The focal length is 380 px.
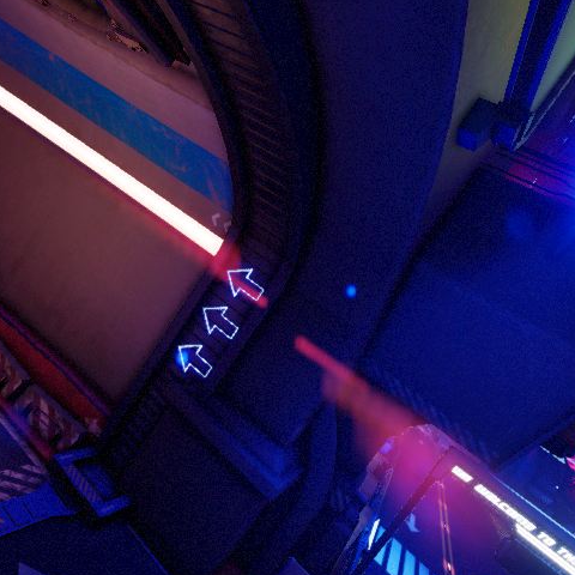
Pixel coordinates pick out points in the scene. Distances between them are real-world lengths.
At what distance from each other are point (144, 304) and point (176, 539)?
296 inches

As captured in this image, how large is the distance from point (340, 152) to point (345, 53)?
2.19 m

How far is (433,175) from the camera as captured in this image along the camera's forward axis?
7085 millimetres

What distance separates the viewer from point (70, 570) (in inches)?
335

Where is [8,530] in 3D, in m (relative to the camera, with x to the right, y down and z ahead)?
(-6.61, 5.76, 8.47)

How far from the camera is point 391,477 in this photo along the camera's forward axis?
2965 cm

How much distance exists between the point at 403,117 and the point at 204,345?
822 cm

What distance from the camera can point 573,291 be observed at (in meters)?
8.57

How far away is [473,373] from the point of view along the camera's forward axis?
10170 millimetres

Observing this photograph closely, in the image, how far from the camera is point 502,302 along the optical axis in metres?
9.00

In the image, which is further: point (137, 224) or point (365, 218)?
point (137, 224)

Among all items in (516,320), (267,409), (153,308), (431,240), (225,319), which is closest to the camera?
(516,320)

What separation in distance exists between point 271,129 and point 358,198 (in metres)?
2.40

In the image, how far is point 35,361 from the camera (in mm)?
13658

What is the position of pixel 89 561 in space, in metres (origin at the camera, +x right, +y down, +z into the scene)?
(-5.01, 6.93, 9.00)

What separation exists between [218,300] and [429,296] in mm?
6110

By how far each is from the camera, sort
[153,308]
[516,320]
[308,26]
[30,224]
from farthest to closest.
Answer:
[30,224]
[153,308]
[516,320]
[308,26]

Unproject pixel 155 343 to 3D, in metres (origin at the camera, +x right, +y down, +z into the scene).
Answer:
(-4.58, 1.97, 13.02)

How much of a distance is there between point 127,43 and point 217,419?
9.29 m

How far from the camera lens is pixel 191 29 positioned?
720 cm

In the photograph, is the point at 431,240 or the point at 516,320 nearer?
the point at 516,320

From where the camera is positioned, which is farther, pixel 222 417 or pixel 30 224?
pixel 30 224

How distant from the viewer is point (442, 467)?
994 cm
